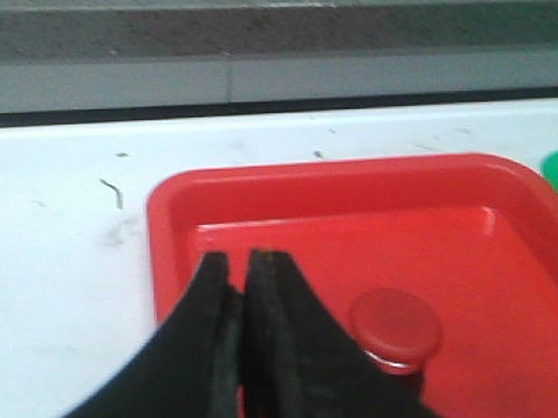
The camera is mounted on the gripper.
* **sensor-to-point at (90, 256) distance (cm):** 41.4
* **depth reading for the point at (302, 222) (cm):** 45.1
* **lens-to-point at (400, 143) distance (cm):** 53.5
* **estimated 3D distance, the point at (20, 238) to the point at (72, 164) (cm):** 8.0
* **the point at (72, 164) z distance from camera (cm):** 48.4
* **the point at (302, 222) distance from the point at (90, 256) (cm):** 13.6
* **depth reading for the point at (20, 238) (cm):** 42.3
* **the point at (122, 109) camera depth (cm):** 54.5
